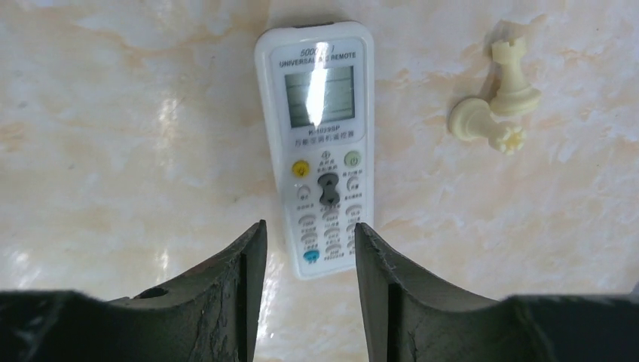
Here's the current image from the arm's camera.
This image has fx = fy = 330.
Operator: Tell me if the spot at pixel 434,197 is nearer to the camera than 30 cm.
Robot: yes
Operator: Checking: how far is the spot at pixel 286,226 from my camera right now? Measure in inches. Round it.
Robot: 7 in
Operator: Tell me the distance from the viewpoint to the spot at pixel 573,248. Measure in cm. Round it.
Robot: 28 cm
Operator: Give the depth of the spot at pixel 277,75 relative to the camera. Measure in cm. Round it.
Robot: 13 cm
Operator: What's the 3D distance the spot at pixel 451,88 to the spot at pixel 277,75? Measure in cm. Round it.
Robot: 10 cm
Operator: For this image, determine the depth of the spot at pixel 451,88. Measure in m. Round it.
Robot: 0.18 m
